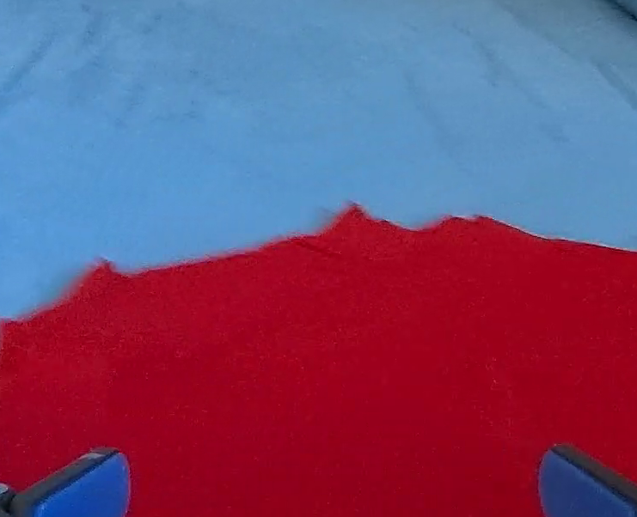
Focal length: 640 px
Input: So which is further, the blue bedspread at column 168, row 98 or the spot at column 373, row 10?
Output: spot at column 373, row 10
Input: is the spot at column 190, row 149 closer than 30 centimetres to the camera
(yes/no)
Output: No
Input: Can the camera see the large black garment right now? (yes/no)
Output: No
Input: I want the one farther from the camera, the spot at column 460, row 296 or the spot at column 234, row 2.
Output: spot at column 234, row 2
